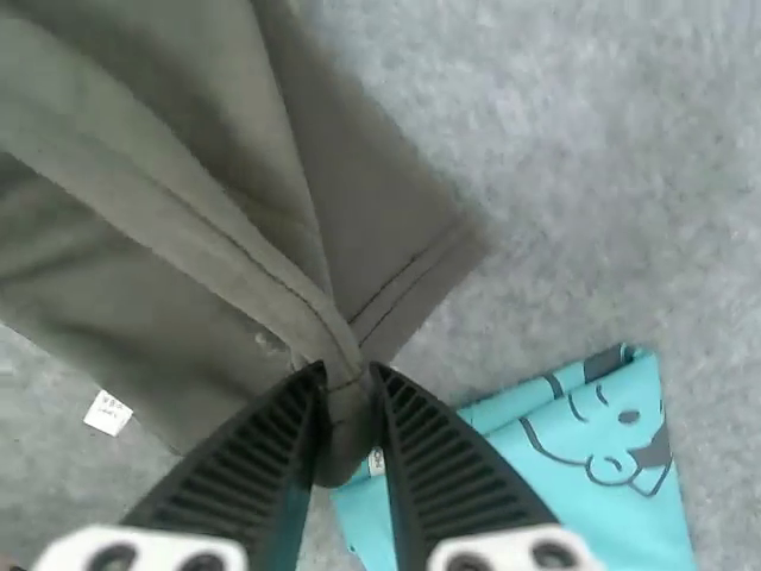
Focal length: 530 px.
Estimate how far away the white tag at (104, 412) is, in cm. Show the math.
True size ≈ 1.7 cm
Edge pixels: (91, 405), (125, 425)
Size in pixels = √((125 - 91)² + (425 - 405)²) = 39 px
Depth = focal length · true size / size in pixels = 530 · 1.7 / 39 = 23.1 cm
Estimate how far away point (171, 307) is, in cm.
20.8
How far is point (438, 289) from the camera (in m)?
0.236
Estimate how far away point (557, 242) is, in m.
0.248
